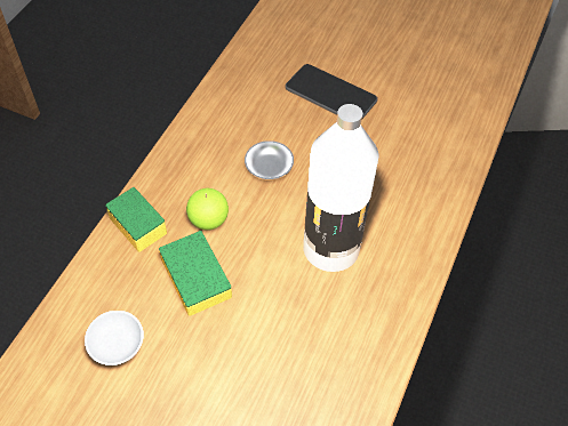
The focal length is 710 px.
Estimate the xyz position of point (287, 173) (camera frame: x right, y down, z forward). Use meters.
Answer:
(0.006, -0.067, 1.191)

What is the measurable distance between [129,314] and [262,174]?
0.336 metres

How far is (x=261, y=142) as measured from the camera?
1.228m

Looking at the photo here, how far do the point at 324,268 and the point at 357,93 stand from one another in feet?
1.229

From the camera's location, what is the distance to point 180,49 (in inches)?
101.42

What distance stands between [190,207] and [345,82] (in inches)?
16.18

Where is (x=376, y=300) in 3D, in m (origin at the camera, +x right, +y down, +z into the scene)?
(0.136, 0.130, 1.085)

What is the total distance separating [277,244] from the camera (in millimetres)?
1136

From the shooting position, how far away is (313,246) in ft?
3.526

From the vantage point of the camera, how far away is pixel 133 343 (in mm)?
1029

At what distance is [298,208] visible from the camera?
117.7 cm

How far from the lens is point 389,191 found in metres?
1.200

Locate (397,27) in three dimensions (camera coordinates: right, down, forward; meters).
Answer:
(0.223, -0.366, 1.428)

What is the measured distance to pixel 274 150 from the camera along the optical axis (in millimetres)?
1234

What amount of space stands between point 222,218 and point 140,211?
0.132m

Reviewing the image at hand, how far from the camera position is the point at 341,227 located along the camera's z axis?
101.0 cm
